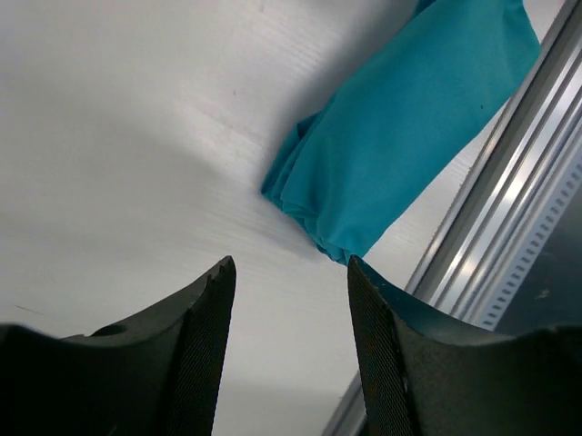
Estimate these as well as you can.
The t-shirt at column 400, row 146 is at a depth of 23.5 centimeters.
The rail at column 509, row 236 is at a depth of 39.4 centimeters.
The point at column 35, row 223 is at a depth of 21.4 centimeters.
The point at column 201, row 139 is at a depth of 23.8 centimeters.
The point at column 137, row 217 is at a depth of 23.7 centimeters.
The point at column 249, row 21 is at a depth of 22.7 centimeters.
